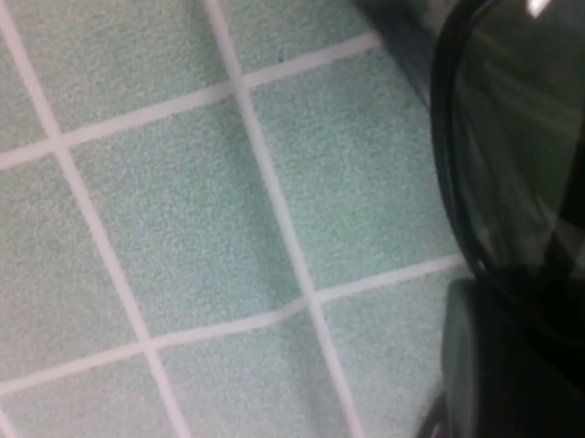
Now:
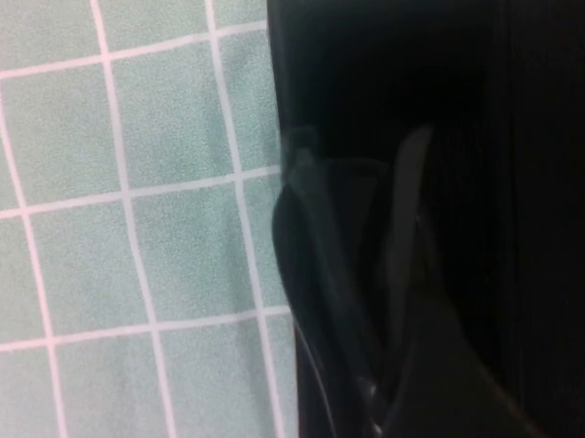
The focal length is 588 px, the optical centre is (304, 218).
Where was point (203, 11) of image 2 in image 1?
out of view
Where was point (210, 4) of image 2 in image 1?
out of view
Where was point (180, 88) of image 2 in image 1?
out of view
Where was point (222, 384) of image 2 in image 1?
out of view
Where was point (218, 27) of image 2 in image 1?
out of view
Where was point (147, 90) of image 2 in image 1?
out of view
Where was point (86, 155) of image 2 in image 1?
out of view
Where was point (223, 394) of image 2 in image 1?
out of view
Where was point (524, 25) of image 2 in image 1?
out of view
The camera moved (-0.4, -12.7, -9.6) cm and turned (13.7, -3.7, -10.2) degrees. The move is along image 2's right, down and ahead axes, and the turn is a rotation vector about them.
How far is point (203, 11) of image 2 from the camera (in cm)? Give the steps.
In image 1: out of view, so can't triangulate
Depth: about 20.6 cm
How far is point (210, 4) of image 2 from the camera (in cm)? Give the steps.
In image 1: out of view, so can't triangulate
Depth: about 20.5 cm
